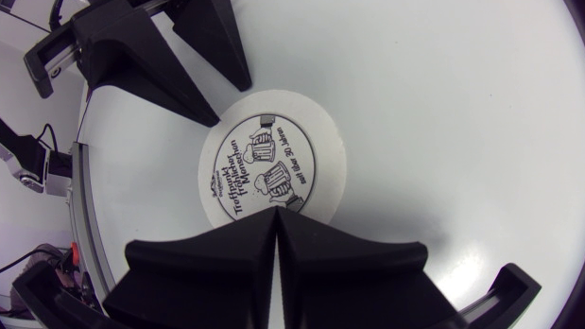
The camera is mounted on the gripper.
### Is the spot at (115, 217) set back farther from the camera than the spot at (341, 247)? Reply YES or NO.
YES

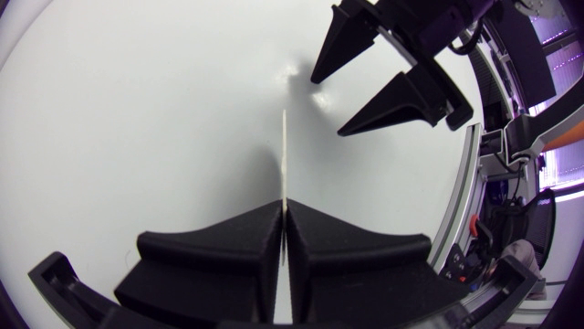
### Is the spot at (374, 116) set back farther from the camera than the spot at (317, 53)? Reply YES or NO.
NO

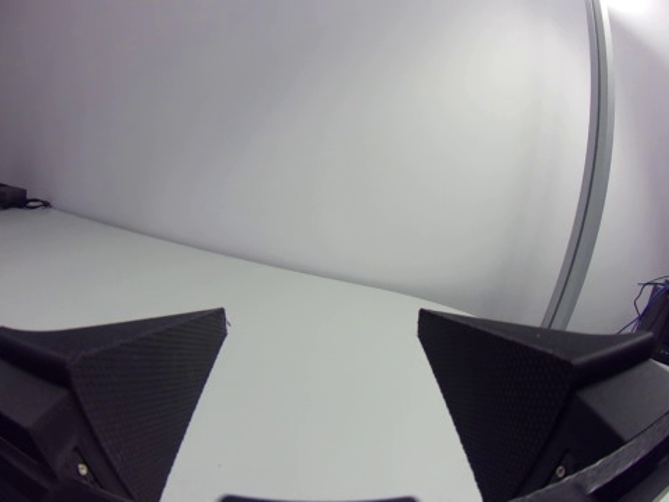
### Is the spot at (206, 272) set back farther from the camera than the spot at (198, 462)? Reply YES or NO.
YES

